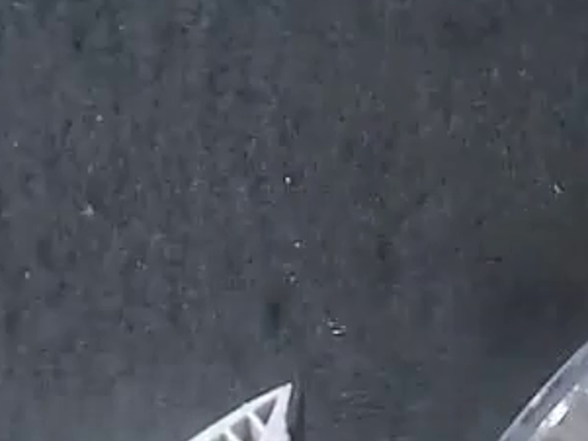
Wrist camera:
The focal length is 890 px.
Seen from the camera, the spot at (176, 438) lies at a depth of 18.0 centimetres.
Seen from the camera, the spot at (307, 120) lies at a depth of 18.3 centimetres.
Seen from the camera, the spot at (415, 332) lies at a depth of 17.1 centimetres.
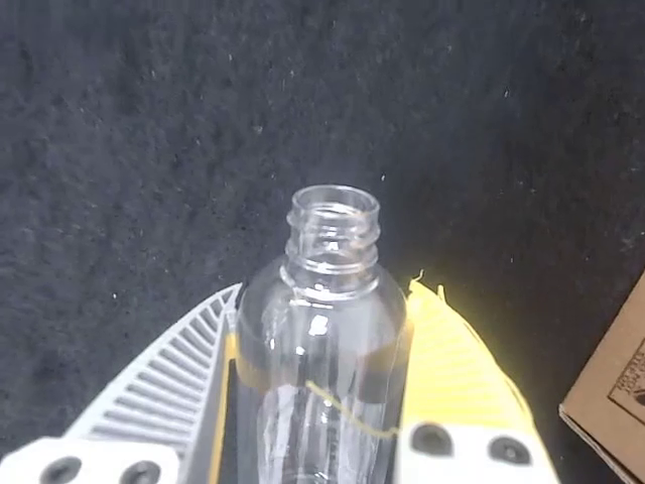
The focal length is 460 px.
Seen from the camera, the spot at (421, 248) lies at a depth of 15.1 centimetres.
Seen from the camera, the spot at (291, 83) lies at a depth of 14.1 centimetres.
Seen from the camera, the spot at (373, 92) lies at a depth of 14.2 centimetres.
